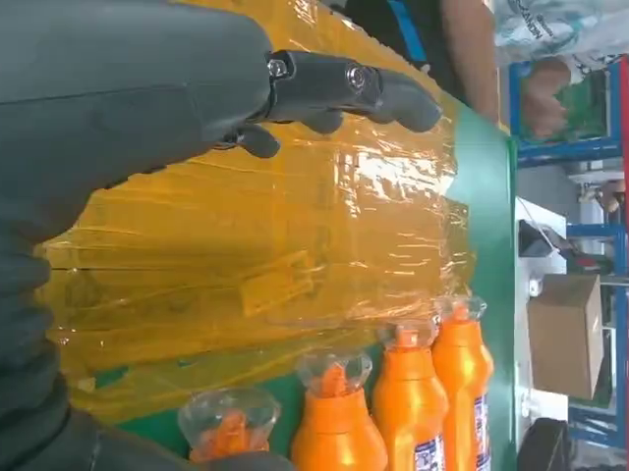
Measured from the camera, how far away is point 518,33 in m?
0.853

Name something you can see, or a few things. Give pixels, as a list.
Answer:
- sheet [267, 245]

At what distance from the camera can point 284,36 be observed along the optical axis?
1.125 ft

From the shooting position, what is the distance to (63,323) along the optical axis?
0.224 m

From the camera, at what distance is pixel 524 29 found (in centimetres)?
84.3

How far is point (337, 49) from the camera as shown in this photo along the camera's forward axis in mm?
396

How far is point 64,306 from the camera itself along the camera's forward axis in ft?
0.738

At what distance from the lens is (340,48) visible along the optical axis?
0.400 metres

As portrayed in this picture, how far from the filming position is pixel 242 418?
0.267 m
